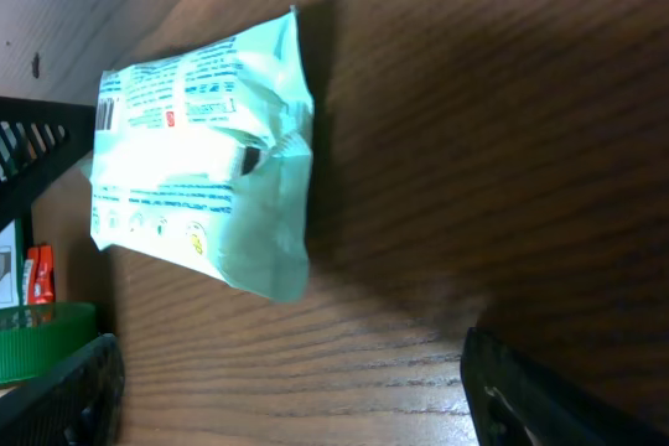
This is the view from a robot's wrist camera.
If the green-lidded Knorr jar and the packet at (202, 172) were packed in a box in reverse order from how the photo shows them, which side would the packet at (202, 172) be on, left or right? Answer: left
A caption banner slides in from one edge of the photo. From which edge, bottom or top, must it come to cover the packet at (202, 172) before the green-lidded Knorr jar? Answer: top
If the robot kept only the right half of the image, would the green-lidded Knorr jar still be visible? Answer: no
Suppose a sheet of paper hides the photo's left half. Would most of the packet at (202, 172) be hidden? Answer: yes
